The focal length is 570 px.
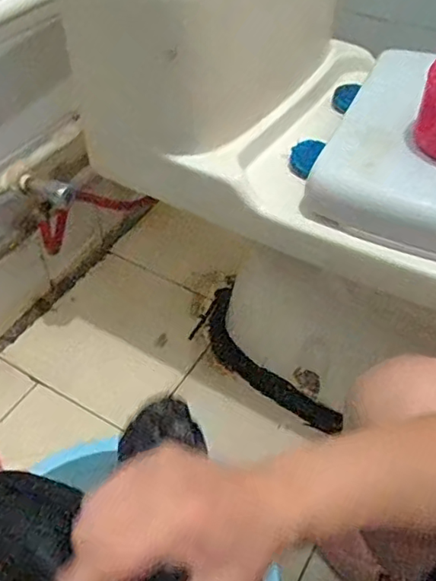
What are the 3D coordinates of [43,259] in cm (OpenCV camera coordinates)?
(-31.4, -5.5, 103.3)

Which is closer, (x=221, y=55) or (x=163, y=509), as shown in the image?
(x=163, y=509)

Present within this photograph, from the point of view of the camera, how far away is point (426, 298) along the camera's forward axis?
22.51 inches

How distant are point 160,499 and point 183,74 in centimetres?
69.9

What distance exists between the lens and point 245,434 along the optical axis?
89.7cm

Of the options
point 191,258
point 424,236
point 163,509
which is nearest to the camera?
point 163,509

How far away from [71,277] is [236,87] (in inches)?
18.13

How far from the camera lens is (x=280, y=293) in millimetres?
839

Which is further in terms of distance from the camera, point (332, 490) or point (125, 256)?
point (125, 256)

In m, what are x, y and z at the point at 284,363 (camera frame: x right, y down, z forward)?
(0.106, 0.115, 0.899)

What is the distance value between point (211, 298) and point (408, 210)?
0.579 meters

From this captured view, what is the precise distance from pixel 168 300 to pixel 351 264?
1.859 ft

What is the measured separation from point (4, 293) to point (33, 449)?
29.2cm

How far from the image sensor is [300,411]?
2.951 feet

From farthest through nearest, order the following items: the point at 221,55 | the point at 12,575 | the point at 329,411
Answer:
the point at 329,411 > the point at 221,55 > the point at 12,575

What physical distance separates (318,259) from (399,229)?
0.093 metres

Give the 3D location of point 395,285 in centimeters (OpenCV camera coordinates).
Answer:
(18.1, -0.5, 57.5)

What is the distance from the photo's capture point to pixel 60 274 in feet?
3.459

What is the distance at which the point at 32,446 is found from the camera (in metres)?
0.874

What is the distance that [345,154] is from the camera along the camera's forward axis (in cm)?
55.8

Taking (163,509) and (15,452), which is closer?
(163,509)

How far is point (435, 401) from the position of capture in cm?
43.6

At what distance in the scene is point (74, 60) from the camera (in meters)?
0.651
